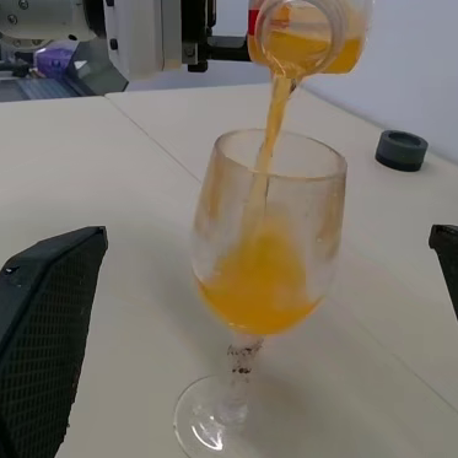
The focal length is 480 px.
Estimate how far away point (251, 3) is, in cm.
23.8
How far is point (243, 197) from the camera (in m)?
0.203
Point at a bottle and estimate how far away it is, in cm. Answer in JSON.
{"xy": [307, 19], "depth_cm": 22.5}
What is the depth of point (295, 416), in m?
0.287
